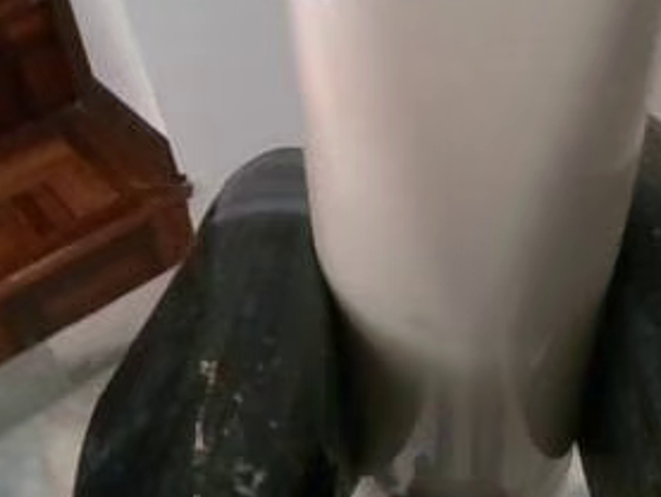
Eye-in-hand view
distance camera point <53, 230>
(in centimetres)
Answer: I'd say 100.8 centimetres.
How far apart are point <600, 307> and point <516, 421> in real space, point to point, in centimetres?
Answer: It comes to 1.1 centimetres.
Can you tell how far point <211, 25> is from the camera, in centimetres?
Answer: About 95.2 centimetres from the camera.
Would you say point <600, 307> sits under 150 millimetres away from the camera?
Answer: Yes.
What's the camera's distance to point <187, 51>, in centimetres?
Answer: Maybe 95.1 centimetres.
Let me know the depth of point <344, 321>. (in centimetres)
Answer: Estimated at 6.8 centimetres.
